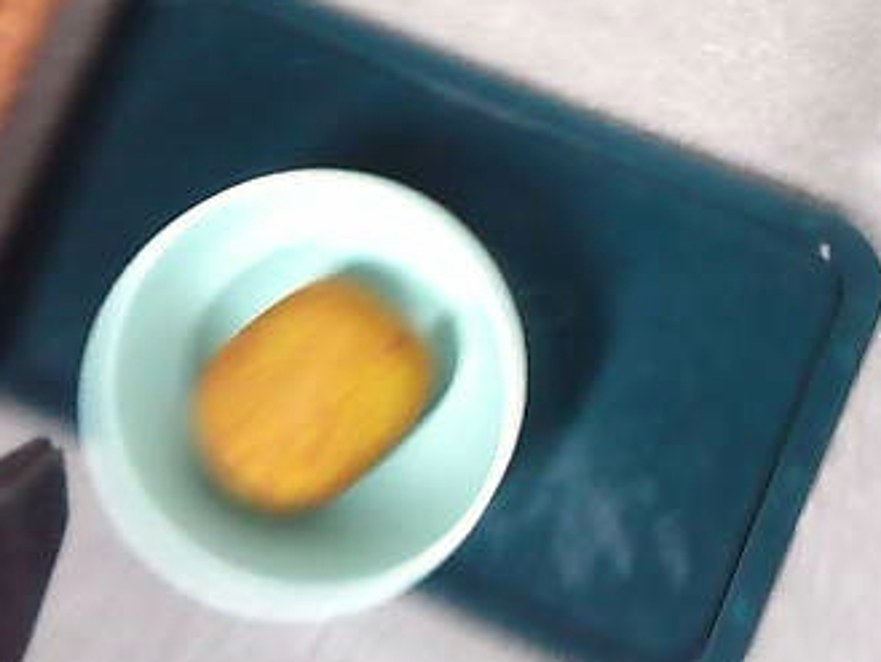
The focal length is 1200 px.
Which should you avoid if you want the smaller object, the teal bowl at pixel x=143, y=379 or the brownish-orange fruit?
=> The teal bowl
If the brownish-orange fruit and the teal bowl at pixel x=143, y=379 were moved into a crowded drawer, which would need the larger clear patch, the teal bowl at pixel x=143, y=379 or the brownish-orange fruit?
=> The teal bowl
